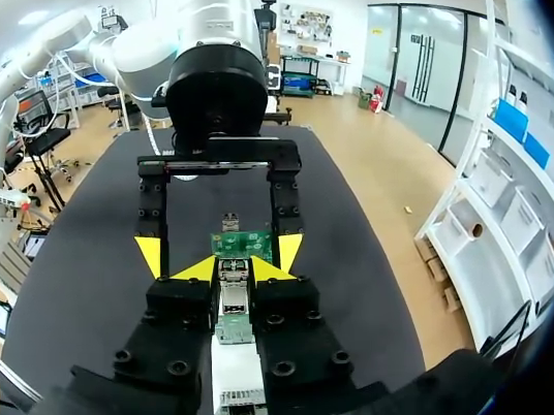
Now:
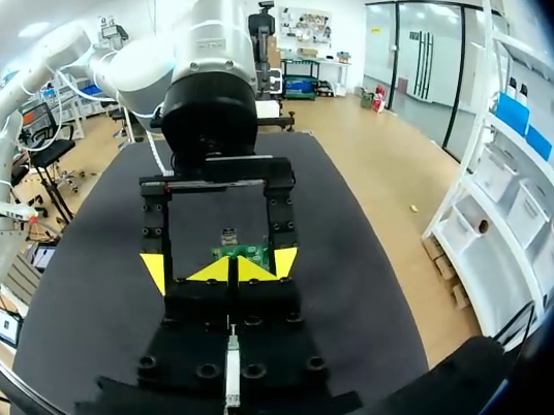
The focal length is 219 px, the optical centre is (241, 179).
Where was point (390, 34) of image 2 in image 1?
[391, 36]
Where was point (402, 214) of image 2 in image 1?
[396, 214]
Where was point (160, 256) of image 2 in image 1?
[157, 240]
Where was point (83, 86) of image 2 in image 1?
[80, 74]
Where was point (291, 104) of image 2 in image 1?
[289, 101]
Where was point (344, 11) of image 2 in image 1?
[346, 11]
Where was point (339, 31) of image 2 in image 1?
[340, 30]
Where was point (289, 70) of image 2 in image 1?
[288, 67]
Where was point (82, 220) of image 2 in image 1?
[74, 207]
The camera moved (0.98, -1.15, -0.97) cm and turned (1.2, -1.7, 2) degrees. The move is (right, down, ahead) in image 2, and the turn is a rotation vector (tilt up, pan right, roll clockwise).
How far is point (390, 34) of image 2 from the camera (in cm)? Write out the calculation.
Match in image 1: (391, 36)
Lens distortion: too large to triangulate
Depth by eye ≈ 266.0 cm
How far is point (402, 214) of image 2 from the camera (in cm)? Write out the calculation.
Match in image 1: (396, 214)
Lens distortion: too large to triangulate
Depth by eye ≈ 131.4 cm
